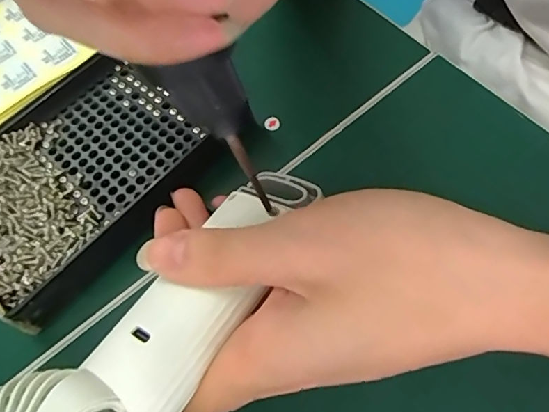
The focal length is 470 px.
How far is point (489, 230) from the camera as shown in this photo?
0.134m

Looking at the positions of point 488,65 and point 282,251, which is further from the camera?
point 488,65

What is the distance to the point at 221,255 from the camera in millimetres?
162

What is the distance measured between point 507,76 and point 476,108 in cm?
10.4

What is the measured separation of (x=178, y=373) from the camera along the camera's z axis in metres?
0.163

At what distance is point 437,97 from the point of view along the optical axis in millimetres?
248

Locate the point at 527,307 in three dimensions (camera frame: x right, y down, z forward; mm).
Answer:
(72, 28, 131)

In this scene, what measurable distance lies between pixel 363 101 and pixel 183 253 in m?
0.134

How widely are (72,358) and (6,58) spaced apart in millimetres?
189

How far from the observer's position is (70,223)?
226 millimetres

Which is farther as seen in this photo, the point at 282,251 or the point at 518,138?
the point at 518,138

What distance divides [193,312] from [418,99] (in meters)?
0.162

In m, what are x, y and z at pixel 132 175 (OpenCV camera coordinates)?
(-0.068, -0.016, 0.236)

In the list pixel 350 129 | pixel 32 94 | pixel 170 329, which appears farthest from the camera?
pixel 32 94

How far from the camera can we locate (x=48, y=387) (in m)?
0.162

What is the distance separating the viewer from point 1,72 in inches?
11.41

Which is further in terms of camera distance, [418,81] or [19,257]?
[418,81]

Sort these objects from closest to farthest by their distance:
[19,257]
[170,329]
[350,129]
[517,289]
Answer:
[517,289] < [170,329] < [19,257] < [350,129]

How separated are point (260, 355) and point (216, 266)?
32 mm

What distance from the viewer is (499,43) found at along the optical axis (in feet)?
1.096

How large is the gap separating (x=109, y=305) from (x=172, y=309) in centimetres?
6.6

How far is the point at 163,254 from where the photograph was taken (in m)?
0.175

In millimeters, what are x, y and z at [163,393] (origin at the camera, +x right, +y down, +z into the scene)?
(-34, 58, 160)
